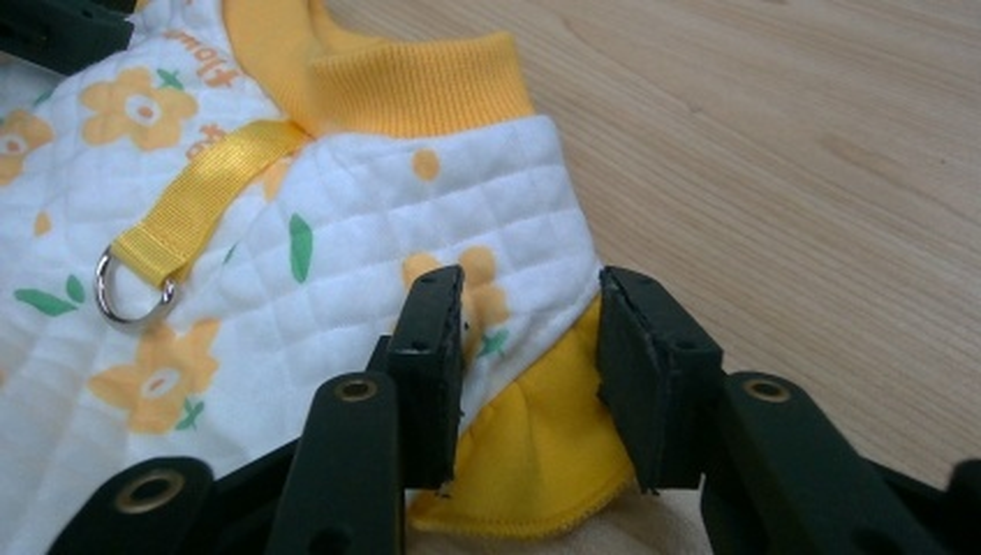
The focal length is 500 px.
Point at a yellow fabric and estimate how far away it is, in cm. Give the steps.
Pixel: (158, 248)
Edge pixels: (137, 272), (281, 122)
Size in pixels = √((281 − 137)² + (272 − 122)²) = 208 px
True size ≈ 5.1 cm
Distance = focal length × true size / size in pixels = 500 × 5.1 / 208 = 12.3 cm
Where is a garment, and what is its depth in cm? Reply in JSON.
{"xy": [424, 186], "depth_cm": 10.6}
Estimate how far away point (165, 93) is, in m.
0.14
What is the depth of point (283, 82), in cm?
13.9
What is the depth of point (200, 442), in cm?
10.1
